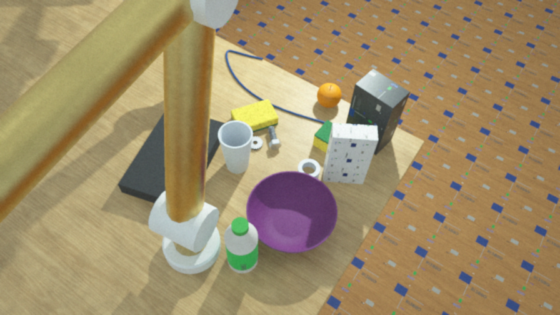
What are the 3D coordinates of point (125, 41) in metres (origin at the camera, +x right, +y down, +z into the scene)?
(-0.153, -0.115, 0.452)

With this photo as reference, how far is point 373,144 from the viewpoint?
88.4cm

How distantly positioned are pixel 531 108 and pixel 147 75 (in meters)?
1.713

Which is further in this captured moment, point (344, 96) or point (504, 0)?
point (504, 0)

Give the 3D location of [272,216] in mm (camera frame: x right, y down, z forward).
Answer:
(-15, 123, 950)

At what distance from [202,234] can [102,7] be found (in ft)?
2.835

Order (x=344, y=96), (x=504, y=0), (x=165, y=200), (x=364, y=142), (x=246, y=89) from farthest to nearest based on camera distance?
(x=504, y=0), (x=344, y=96), (x=246, y=89), (x=364, y=142), (x=165, y=200)

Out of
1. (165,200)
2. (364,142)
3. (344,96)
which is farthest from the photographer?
(344,96)

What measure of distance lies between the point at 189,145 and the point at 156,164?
350 mm

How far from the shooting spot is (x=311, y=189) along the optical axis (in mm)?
963

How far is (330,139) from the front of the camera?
0.918 m

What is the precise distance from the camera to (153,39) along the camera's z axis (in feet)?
1.547

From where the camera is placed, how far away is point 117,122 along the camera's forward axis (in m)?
1.081

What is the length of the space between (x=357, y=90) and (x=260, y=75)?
1.050 ft

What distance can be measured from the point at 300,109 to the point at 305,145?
11.3cm

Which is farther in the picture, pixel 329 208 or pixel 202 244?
pixel 329 208

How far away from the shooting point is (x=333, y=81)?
2.102 meters

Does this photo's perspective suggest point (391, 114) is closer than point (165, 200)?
No

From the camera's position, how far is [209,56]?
577 mm

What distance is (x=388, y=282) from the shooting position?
157.1cm

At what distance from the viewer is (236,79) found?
116.6 cm

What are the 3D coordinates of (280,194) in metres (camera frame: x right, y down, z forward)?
(0.002, 0.079, 0.971)

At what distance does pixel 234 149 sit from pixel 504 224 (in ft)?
4.126
